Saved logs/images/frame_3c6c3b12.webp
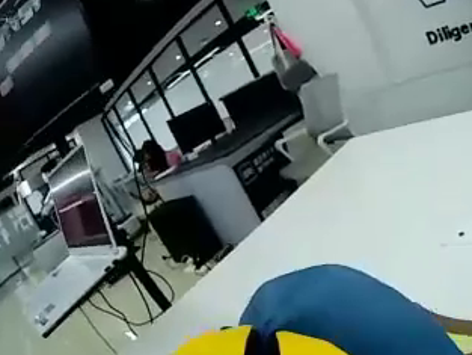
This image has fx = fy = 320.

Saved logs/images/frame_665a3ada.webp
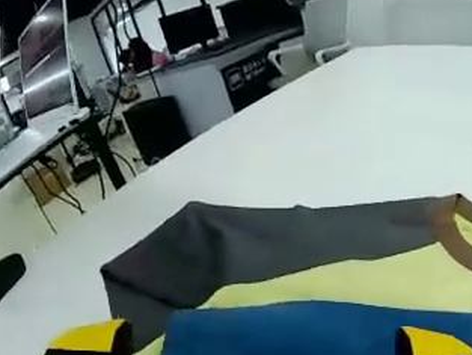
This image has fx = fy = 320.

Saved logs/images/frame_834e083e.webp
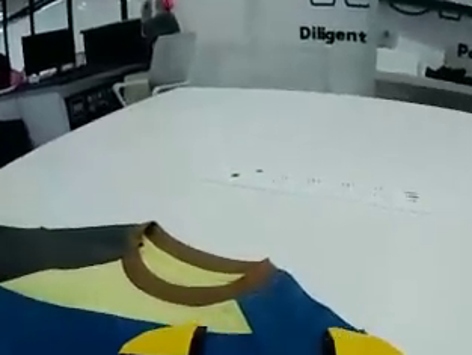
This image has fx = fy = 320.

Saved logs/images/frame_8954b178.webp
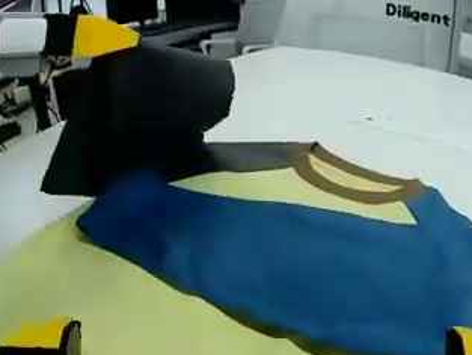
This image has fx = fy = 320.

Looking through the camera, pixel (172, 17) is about 337 cm away.
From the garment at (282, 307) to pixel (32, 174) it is 36 cm.
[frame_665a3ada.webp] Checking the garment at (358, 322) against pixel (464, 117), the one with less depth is the garment at (358, 322).
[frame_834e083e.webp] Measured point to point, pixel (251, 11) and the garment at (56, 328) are 254 cm apart.
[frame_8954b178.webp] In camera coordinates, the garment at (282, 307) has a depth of 18 cm.
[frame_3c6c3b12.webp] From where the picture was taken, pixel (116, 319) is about 257 cm away.
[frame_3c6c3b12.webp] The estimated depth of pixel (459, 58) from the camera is 187 cm.
